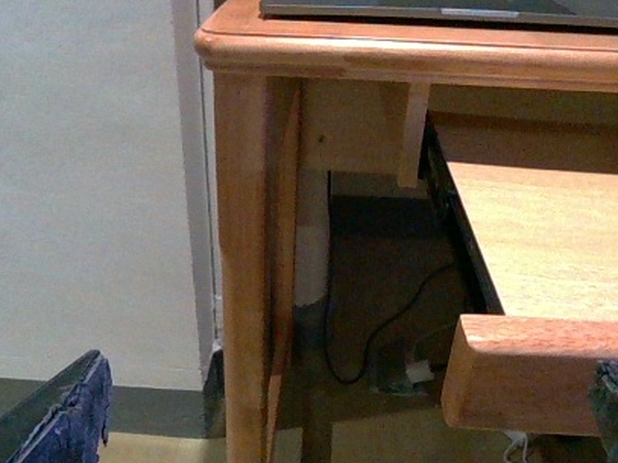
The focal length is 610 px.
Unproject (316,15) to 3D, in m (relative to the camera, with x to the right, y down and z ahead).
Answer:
(0.005, -0.151, 0.431)

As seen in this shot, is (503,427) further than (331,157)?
No

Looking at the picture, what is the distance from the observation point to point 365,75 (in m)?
0.391

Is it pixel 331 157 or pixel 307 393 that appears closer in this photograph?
pixel 331 157

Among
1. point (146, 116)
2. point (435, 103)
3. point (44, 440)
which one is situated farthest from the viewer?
point (146, 116)

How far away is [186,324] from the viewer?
0.876 meters

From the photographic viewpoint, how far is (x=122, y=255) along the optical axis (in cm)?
82.1

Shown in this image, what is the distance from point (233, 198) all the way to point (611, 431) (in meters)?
0.375

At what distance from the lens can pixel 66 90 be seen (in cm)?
70.8

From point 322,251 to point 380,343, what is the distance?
0.278m

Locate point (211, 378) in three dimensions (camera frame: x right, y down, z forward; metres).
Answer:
(-0.158, 0.239, 0.972)

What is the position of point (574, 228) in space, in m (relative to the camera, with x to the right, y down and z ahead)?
(0.152, -0.002, 0.349)

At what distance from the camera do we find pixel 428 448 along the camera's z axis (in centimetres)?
100.7

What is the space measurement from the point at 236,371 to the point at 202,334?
37.4 centimetres

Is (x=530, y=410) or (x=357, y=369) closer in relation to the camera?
(x=530, y=410)

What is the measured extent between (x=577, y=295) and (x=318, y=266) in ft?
2.643

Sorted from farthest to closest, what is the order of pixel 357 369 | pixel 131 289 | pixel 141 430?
1. pixel 357 369
2. pixel 141 430
3. pixel 131 289

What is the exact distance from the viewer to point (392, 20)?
16.92 inches

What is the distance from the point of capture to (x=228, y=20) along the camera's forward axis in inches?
16.22

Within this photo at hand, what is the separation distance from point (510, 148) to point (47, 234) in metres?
0.620

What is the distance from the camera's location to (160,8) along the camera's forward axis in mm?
661

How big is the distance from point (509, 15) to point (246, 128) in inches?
7.70

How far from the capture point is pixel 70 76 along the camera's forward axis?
699 mm
